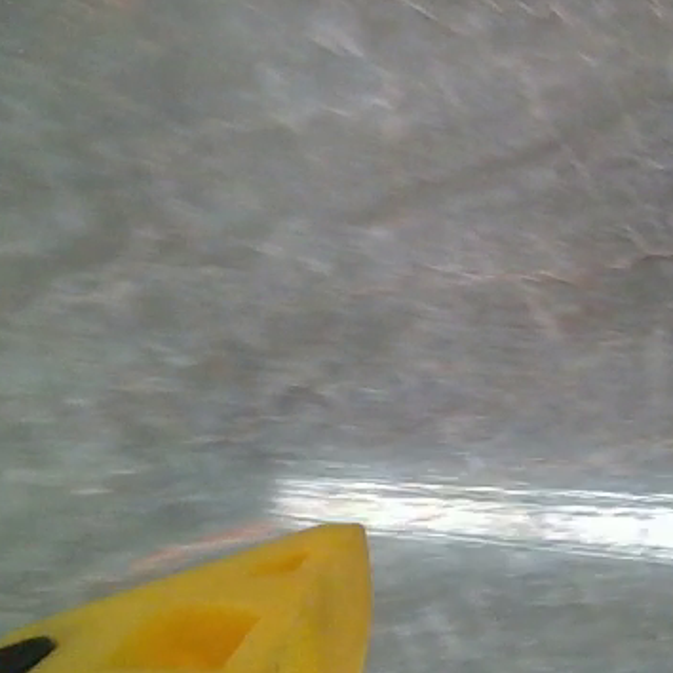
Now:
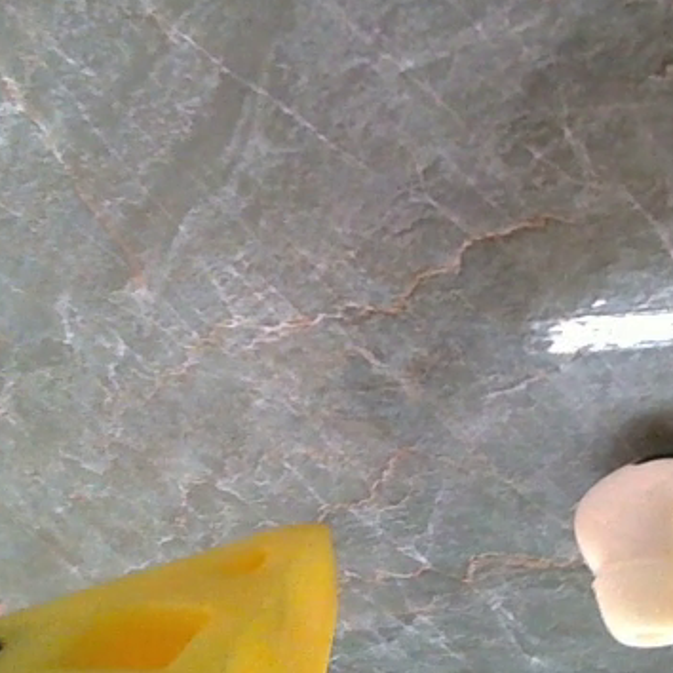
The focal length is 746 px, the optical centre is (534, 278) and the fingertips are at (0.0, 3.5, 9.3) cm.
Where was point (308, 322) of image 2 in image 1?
[505, 276]
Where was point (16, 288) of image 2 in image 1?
[250, 202]
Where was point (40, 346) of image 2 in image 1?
[226, 250]
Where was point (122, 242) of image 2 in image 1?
[395, 196]
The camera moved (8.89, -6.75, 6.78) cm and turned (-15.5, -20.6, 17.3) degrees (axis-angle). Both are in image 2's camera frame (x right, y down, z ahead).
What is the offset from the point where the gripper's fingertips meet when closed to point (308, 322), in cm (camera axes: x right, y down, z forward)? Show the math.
In image 1: (505, 276)
Lens distortion: small
With the camera's turn undone = (505, 276) rotated by (15.5, 20.6, -17.3) degrees = (751, 31)
Disparity in x = 751 - 308 = 443 px
Pixels from centre = 751 - 534 = 217 px
Depth = (focal length · move right - pixels from centre · move ahead) / disparity = (746 · 8.89 - 217 · 6.78) / 443 = (6631.94 - 1471.26) / 443 = 5160.68 / 443 = 11.6 cm
Right of the camera = (x - centre x) · depth / focal length = (308 - 534) · 11.6 / 746 = -3.5 cm
Down from the camera = (y - centre y) · depth / focal length = (322 - 278) · 11.6 / 746 = 0.7 cm
From the fingertips = (right, down, depth) - fingertips = (-3.5, 0.7, 11.6) - (0.0, 3.5, 9.3) = (-3.5, -2.8, 2.3) cm
Is that point where the fingertips would close? no
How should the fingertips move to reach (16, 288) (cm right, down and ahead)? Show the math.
In image 1: (250, 202)
Lens distortion: small
With the camera's turn undone = (250, 202) rotated by (15.5, 20.6, -17.3) degrees = (482, 51)
Disparity in x = 482 - 16 = 466 px
Pixels from centre = 482 - 534 = -52 px
Depth = (focal length · move right - pixels from centre · move ahead) / disparity = (746 · 8.89 - (-52) · 6.78) / 466 = (6631.94 - (-352.56)) / 466 = 6984.5 / 466 = 15.0 cm
Right of the camera ≈ -10.6 cm
Down from the camera ≈ 0.2 cm
From the fingertips = (right, down, depth) - fingertips = (-10.6, 0.2, 15.0) - (0.0, 3.5, 9.3) = (-10.6, -3.3, 5.7) cm
Is that point where the fingertips would close? no
